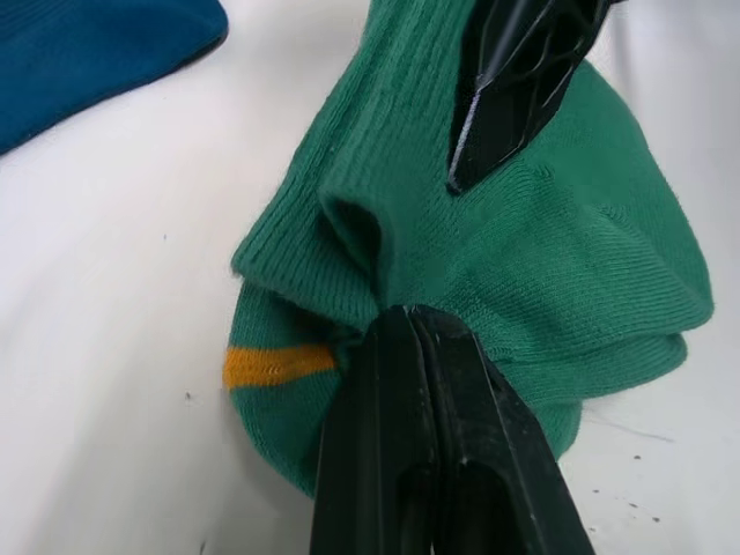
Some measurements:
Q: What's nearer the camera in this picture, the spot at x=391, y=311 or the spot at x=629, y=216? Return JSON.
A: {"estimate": "spot at x=391, y=311"}
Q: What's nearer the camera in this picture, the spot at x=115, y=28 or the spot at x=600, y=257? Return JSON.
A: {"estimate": "spot at x=600, y=257"}
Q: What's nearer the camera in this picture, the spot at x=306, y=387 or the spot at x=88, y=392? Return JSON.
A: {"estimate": "spot at x=306, y=387"}
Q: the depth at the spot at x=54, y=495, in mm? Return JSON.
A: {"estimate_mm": 106}
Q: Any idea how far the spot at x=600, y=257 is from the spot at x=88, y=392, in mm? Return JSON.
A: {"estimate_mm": 131}
